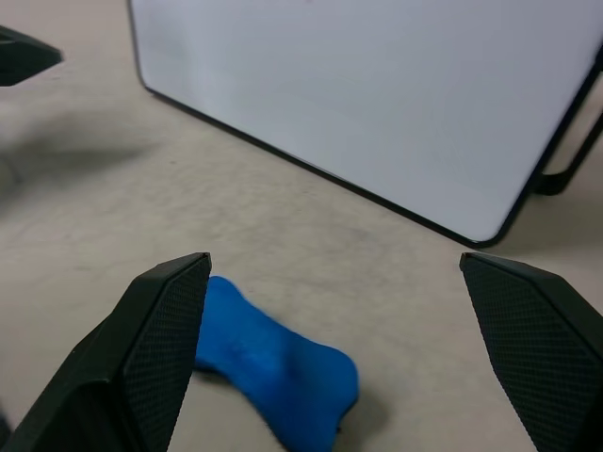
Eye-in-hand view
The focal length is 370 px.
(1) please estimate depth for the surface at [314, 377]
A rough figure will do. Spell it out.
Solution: Thirteen centimetres
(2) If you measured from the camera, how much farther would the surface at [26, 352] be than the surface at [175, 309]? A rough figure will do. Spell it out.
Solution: Seven centimetres
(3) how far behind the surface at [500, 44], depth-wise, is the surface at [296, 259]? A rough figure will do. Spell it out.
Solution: Five centimetres
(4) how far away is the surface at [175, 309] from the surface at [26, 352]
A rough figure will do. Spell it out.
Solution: Eleven centimetres
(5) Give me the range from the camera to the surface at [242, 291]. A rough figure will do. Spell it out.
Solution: Seventeen centimetres
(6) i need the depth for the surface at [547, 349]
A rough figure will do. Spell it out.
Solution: Seven centimetres
